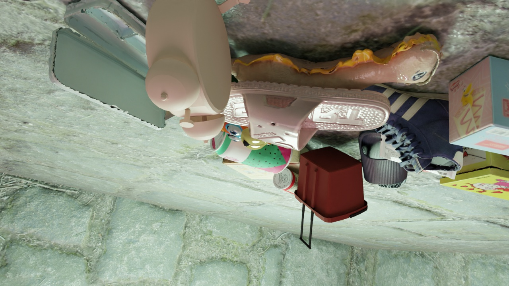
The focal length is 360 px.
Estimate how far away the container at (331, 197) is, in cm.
81.4
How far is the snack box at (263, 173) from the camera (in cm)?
93.7
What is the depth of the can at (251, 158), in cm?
77.9
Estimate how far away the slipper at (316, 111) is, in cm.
48.7
